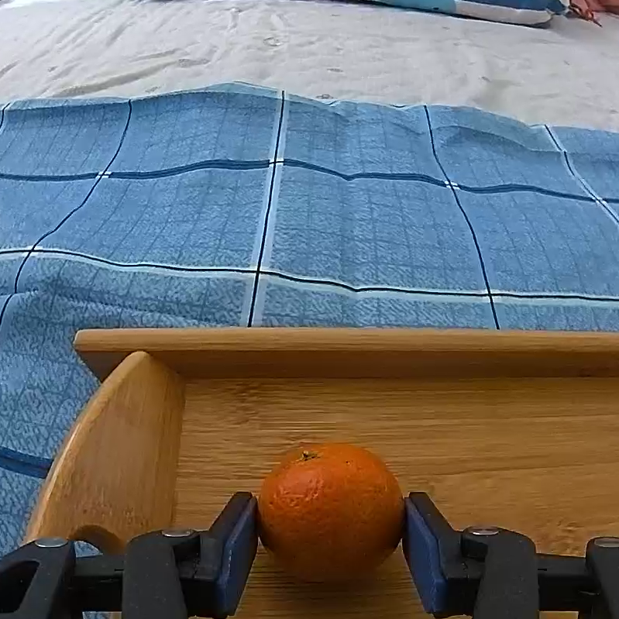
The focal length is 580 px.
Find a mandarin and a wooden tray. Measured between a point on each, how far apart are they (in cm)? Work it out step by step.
Mandarin: pixel (329, 509), depth ~ 13.7 cm
Wooden tray: pixel (452, 352), depth ~ 21.7 cm
Difference across the image ~ 6.1 cm
Depth difference = 21.7 - 13.7 = 8.0 cm
Total distance = sqrt(difference across the image**2 + depth difference**2) = sqrt(6.1**2 + 8.0**2) = 10.1 cm
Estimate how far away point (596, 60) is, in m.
0.668
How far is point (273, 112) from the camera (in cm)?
36.4
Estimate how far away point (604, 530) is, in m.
0.183
